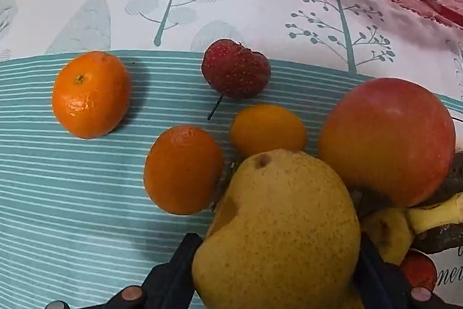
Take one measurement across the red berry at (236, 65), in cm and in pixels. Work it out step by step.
Physical size ≈ 2.7 cm
Opposite edges: (223, 96), (245, 47)
Size in pixels = sqrt((245 - 223)^2 + (96 - 47)^2) = 54 px
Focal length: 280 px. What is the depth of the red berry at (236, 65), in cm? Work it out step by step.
Distance from the camera = focal length * physical size / size in pixels = 280 * 2.7 / 54 = 14.0 cm
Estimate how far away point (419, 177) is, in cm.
10.7
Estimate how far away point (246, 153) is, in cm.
13.1
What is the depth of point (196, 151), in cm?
11.0
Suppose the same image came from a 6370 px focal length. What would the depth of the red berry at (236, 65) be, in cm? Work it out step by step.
Distance from the camera = focal length * physical size / size in pixels = 6370 * 2.7 / 54 = 318.5 cm
